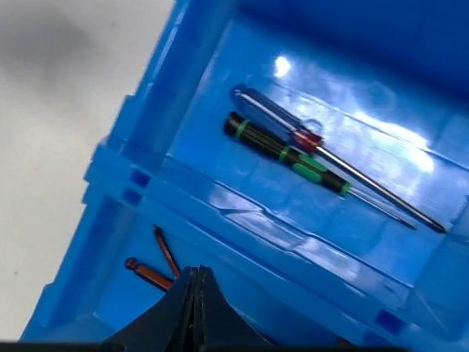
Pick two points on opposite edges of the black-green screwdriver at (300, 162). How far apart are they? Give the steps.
Real span: about 14.8 cm
Edge pixels: (226, 119), (413, 228)
Apparent span = sqrt((413 - 226)^2 + (228 - 119)^2) = 216 px
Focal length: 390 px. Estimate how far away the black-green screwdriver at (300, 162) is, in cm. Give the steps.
Distance = focal length * real span / apparent span = 390 * 14.8 / 216 = 26.7 cm
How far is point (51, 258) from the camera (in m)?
0.358
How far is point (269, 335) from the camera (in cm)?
29.4
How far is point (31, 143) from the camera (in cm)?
35.9
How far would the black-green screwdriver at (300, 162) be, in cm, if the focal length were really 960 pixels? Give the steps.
Distance = focal length * real span / apparent span = 960 * 14.8 / 216 = 65.8 cm
